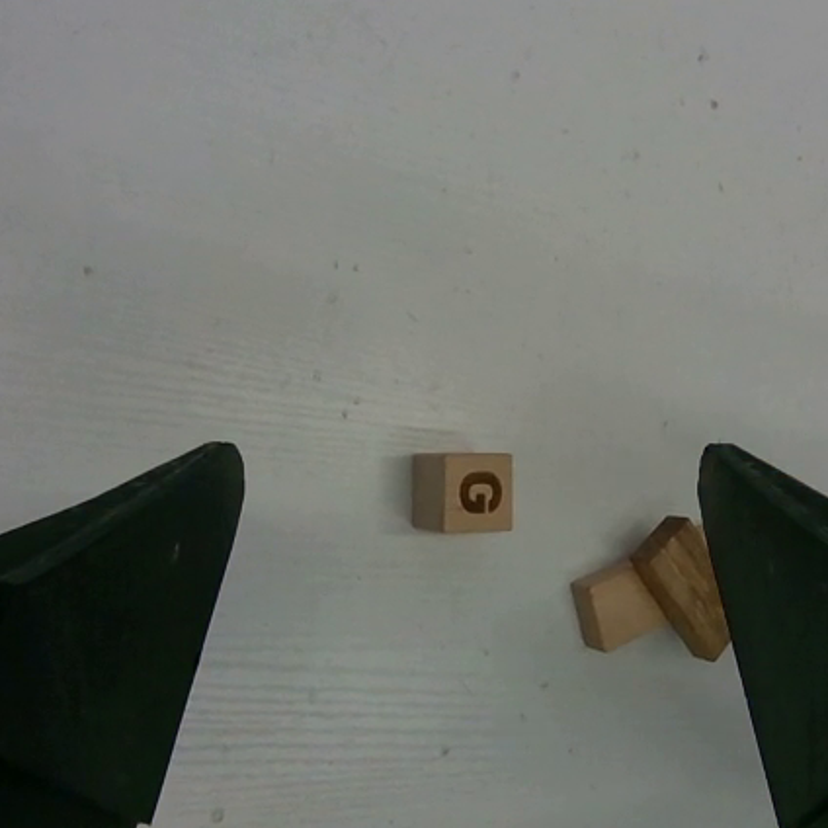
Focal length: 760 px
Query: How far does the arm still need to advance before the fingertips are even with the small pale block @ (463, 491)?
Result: Approx. 0.077 metres.
